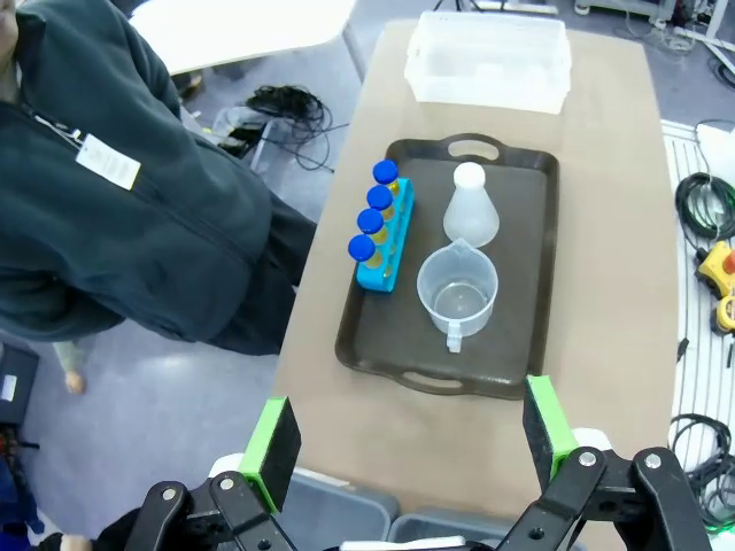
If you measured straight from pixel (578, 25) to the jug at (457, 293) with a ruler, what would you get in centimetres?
208 cm
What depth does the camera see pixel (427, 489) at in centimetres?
52 cm
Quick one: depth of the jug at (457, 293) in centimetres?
60 cm
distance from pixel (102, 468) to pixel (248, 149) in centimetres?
175 cm
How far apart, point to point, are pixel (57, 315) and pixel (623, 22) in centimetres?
270 cm
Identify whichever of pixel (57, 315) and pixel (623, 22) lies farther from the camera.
pixel (623, 22)
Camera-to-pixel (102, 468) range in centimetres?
165 cm
